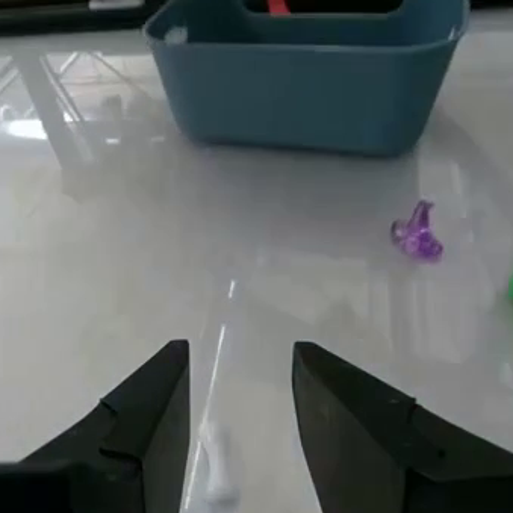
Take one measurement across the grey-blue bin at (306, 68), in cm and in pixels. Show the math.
Actual size ≈ 13.4 cm
Edge pixels: (161, 78), (442, 78)
Size in the image = 442 - 161 = 281 px
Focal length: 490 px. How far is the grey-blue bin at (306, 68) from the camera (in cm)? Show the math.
Depth = focal length · actual size / size in the image = 490 · 13.4 / 281 = 23.4 cm
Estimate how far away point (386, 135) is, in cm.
23.7
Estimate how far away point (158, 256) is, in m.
0.22
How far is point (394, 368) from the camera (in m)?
0.17
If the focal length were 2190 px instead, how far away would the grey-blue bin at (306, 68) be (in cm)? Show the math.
Depth = focal length · actual size / size in the image = 2190 · 13.4 / 281 = 104.4 cm
